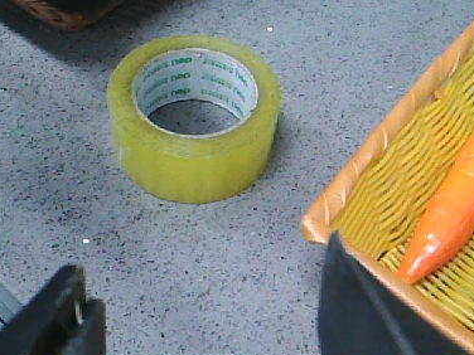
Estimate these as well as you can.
Can you estimate how wide the tape actually is (m)? Number only.
Answer: 0.102
